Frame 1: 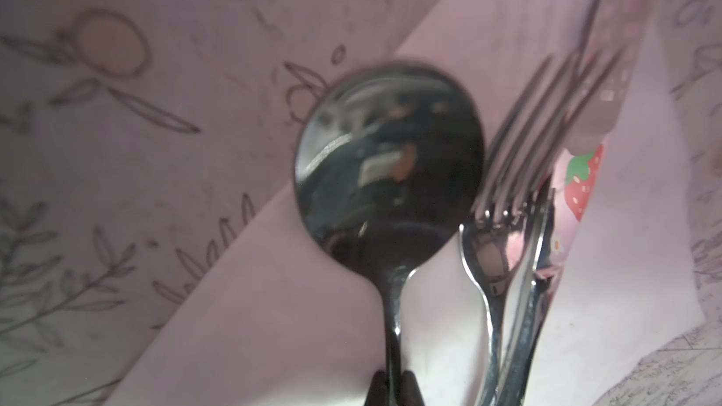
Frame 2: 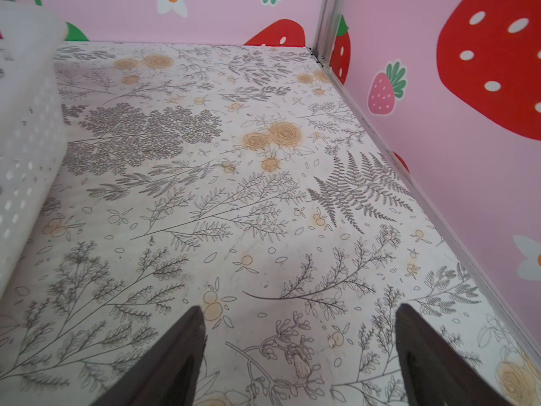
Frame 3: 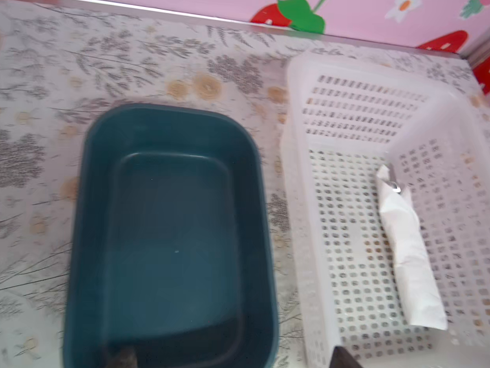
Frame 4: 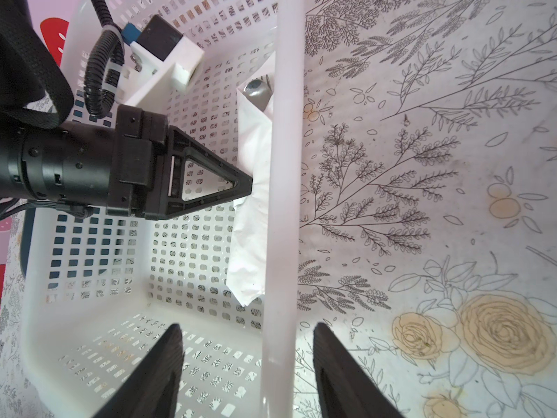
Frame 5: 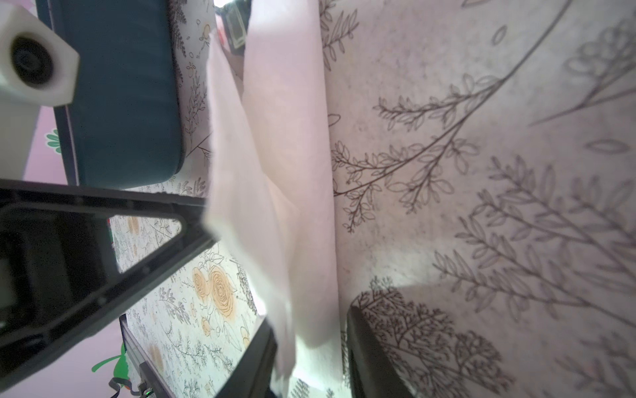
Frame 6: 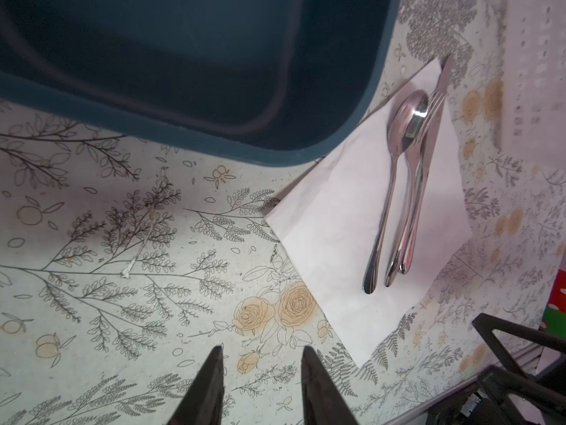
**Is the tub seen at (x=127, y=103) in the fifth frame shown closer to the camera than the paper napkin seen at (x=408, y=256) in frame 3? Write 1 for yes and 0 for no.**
1

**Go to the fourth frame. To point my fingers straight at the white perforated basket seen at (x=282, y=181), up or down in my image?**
up

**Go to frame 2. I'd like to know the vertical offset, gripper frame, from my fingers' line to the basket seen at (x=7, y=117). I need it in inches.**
up: 2.2 in

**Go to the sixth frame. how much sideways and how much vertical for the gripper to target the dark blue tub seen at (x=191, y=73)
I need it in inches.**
left: 1.5 in, up: 3.8 in

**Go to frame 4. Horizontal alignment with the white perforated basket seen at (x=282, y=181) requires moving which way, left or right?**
right

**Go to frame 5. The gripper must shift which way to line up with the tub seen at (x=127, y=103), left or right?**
left

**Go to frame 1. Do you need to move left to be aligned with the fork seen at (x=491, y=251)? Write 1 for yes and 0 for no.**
0

